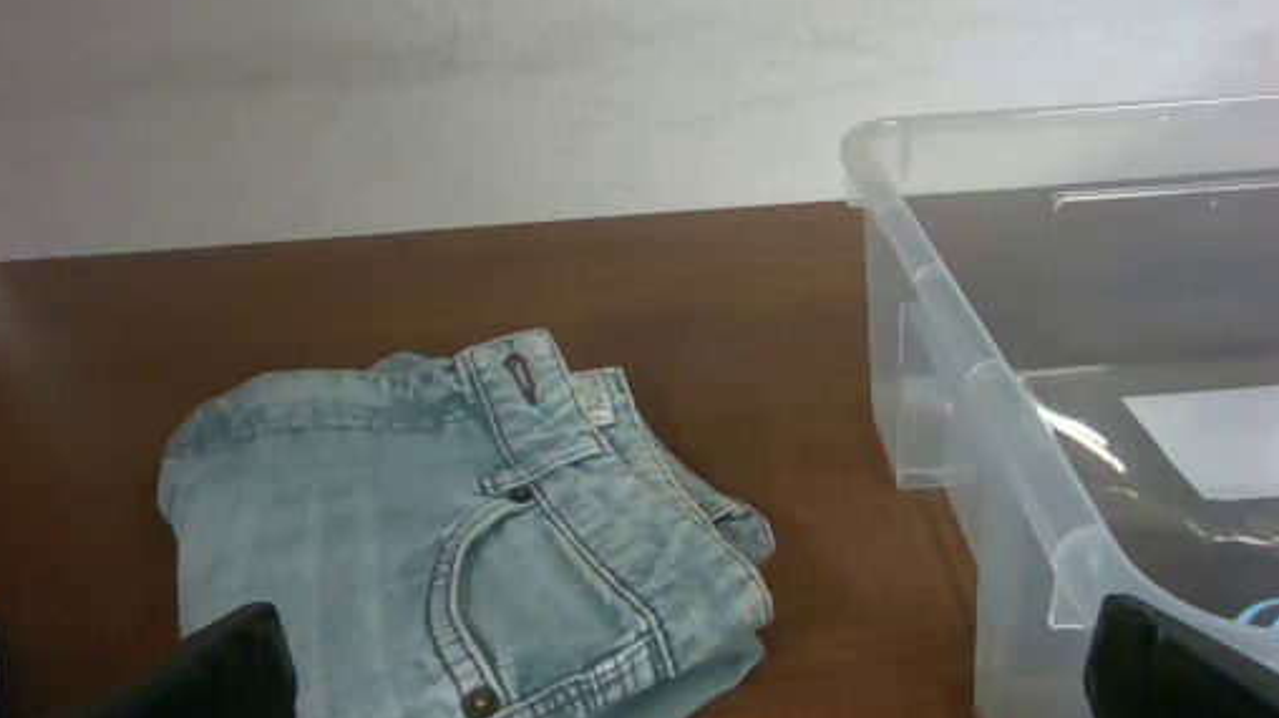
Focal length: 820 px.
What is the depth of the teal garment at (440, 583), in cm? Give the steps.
True size ≈ 20.1 cm
Opposite edges: (181, 626), (767, 530)
Apparent size = √((767 − 181)² + (626 − 530)²) = 594 px
Distance = focal length × true size ÷ apparent size = 820 × 20.1 ÷ 594 = 27.7 cm
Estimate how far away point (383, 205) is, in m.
0.612
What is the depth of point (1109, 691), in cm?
9.1
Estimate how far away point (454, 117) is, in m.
0.580
